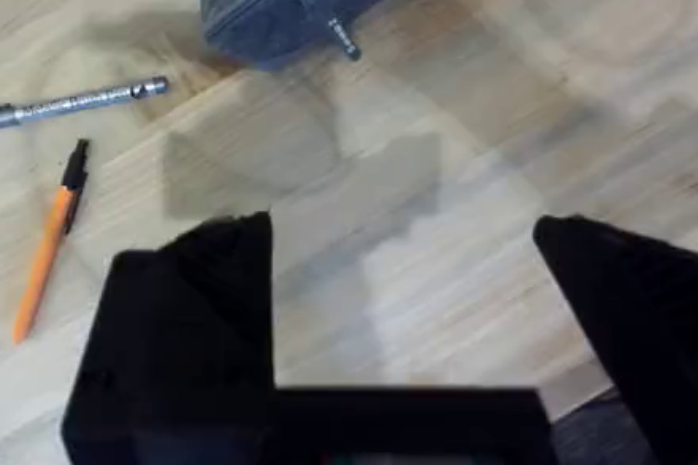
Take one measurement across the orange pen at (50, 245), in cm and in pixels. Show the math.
Real size ~ 14.6 cm
Endpoints: (15, 343), (88, 142)
Size in pixels = sqrt((88 - 15)**2 + (343 - 142)**2) = 214 px
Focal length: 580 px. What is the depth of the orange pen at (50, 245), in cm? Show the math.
Depth = focal length * real size / size in pixels = 580 * 14.6 / 214 = 39.6 cm
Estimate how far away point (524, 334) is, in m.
0.443
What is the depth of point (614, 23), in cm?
41.3
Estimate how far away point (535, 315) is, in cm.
44.2
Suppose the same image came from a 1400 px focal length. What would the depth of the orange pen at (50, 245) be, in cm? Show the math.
Depth = focal length * real size / size in pixels = 1400 * 14.6 / 214 = 95.5 cm
